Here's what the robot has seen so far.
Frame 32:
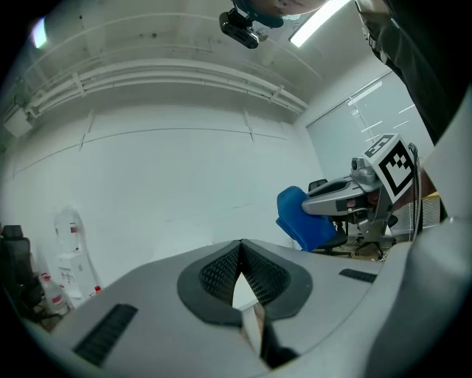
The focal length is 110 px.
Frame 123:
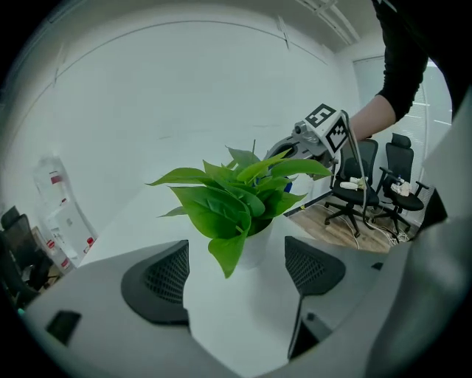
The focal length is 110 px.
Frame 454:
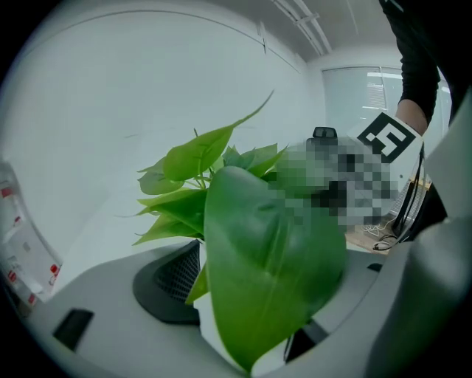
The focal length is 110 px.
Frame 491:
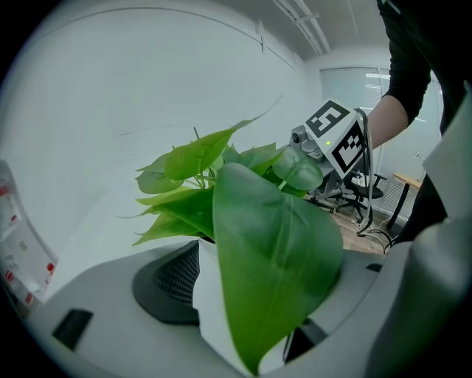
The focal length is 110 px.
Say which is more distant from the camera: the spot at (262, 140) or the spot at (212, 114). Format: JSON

{"answer": "spot at (262, 140)"}

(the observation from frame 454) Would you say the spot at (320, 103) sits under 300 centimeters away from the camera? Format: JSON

{"answer": true}

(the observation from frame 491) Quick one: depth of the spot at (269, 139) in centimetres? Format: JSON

{"answer_cm": 120}

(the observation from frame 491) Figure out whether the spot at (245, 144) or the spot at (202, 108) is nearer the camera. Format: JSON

{"answer": "spot at (202, 108)"}

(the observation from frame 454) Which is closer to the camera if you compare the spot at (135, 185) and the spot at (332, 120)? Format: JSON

{"answer": "spot at (135, 185)"}

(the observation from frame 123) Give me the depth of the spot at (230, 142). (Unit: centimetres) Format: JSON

{"answer_cm": 83}

